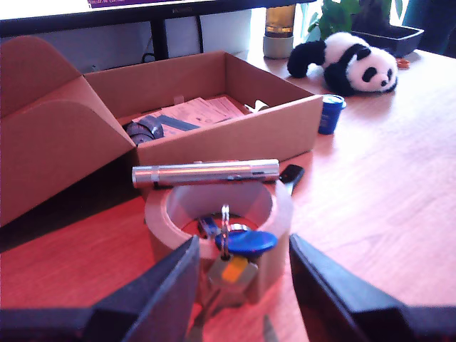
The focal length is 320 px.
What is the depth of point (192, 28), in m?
0.64
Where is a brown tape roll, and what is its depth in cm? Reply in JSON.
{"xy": [167, 217], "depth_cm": 21.6}
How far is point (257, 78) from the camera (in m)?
0.43
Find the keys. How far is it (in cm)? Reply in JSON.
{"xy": [236, 244], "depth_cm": 18.5}
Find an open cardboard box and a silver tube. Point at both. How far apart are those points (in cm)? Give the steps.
Open cardboard box: pixel (235, 136), depth ≈ 30.2 cm
Silver tube: pixel (205, 174), depth ≈ 23.7 cm
Gap across the image ≈ 4.2 cm
Depth gap = 30.2 - 23.7 = 6.5 cm
Straight-line distance = sqrt(gap across the image^2 + depth gap^2) = sqrt(4.2^2 + 6.5^2) = 7.7 cm
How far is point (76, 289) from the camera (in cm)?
22.6
